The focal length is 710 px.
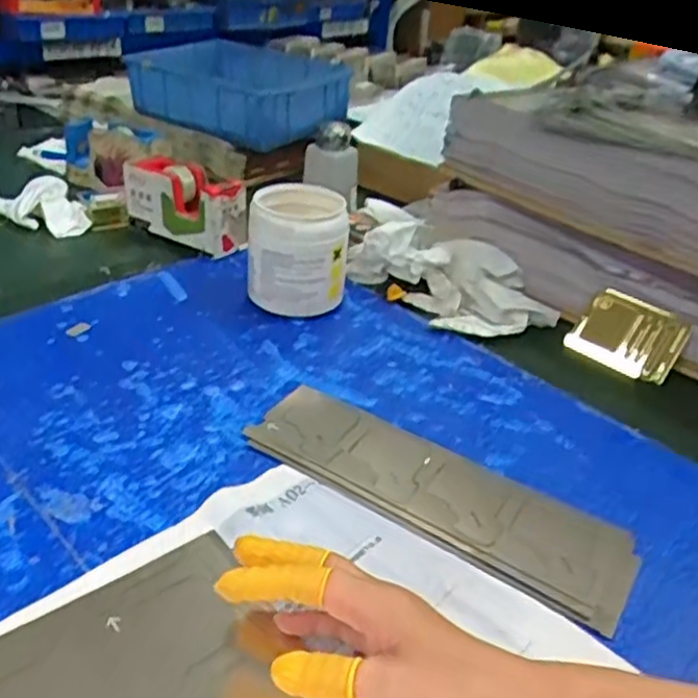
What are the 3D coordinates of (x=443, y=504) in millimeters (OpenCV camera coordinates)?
(65, 108, 489)

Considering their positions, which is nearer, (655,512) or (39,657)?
(39,657)

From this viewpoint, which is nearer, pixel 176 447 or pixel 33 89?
pixel 176 447

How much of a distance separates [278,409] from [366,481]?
0.306ft

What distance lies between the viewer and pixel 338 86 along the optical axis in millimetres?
937

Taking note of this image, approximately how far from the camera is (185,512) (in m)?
0.470

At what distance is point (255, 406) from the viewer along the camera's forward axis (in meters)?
0.570

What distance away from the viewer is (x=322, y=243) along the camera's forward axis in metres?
0.646

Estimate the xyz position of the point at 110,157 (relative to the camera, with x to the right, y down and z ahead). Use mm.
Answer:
(-290, -233, 859)

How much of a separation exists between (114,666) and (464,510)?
0.240 m

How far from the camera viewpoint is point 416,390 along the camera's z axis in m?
0.608

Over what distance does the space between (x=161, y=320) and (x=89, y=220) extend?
21.9 cm

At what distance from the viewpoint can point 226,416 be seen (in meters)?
0.553

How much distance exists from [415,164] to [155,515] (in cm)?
60.5

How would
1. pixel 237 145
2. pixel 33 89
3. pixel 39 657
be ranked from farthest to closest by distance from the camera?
pixel 33 89
pixel 237 145
pixel 39 657

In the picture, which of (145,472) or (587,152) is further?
(587,152)

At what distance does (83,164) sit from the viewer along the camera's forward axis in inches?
35.05

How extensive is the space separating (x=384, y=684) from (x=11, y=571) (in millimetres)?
240

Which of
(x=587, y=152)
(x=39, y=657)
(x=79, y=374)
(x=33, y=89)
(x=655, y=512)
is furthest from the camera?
(x=33, y=89)

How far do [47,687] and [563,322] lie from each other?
0.551m

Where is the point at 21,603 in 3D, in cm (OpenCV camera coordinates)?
(-18.4, 14.3, 39.7)

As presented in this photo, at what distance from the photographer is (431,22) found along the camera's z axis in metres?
2.338

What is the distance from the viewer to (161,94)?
3.145 ft
